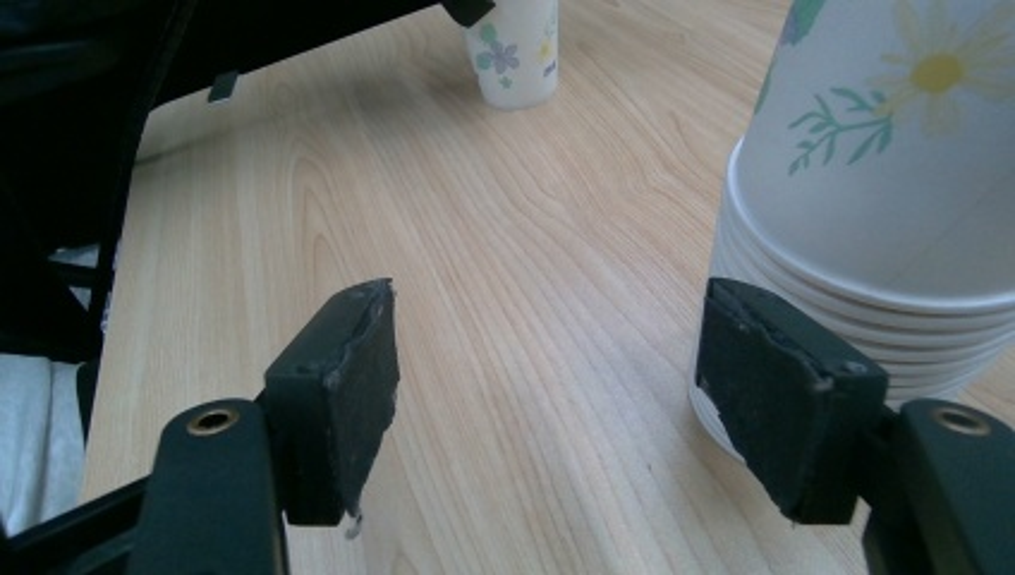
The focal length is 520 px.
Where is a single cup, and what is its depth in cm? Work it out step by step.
Pixel: (515, 46)
Edges: (470, 55), (558, 55)
Apparent span = 558 - 470 = 88 px
Actual span ≈ 5.7 cm
Distance from the camera = focal length · actual span / apparent span = 520 · 5.7 / 88 = 33.7 cm
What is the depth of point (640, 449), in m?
0.192
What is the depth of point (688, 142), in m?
0.299
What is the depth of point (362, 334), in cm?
8.0
